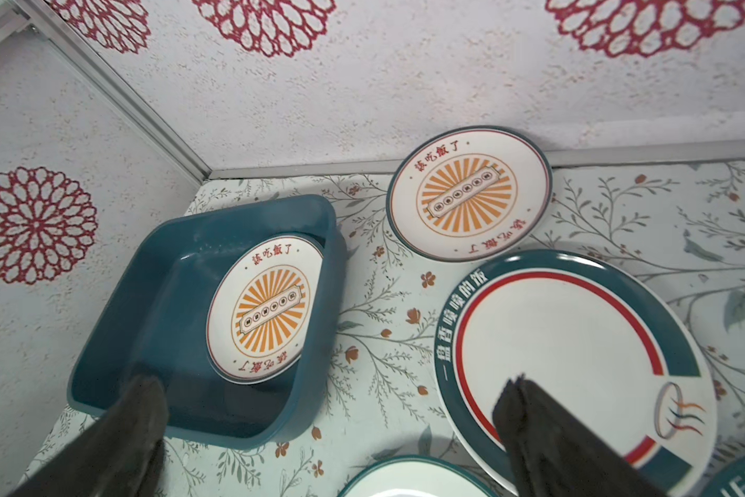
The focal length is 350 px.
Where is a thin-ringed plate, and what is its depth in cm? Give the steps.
Position in the image: (261, 305)
Endpoints: (243, 383), (276, 237)
Size in pixels = √((276 − 243)² + (383 − 237)²) = 150 px
Physical size ≈ 17.2 cm
Distance from the camera = focal length × physical size / size in pixels = 350 × 17.2 / 150 = 40.1 cm
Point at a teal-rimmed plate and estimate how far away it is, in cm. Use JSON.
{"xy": [411, 489], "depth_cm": 28.0}
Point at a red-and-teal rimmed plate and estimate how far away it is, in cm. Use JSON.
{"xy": [548, 316], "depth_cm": 30.1}
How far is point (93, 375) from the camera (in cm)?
45.8
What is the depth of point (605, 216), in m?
0.33
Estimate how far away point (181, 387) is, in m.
0.44
